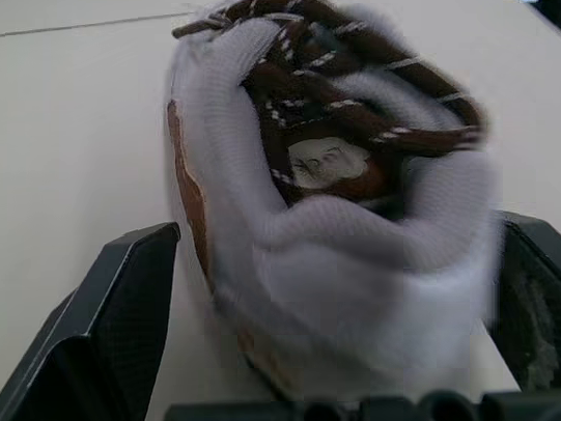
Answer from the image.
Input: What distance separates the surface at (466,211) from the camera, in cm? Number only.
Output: 6.2
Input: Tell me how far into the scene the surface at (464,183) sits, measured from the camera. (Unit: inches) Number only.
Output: 2.5
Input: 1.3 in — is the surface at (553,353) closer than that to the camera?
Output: No.
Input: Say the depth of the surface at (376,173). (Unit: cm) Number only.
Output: 7.5
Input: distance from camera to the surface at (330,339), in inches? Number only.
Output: 2.4
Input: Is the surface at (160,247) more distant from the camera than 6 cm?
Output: Yes.
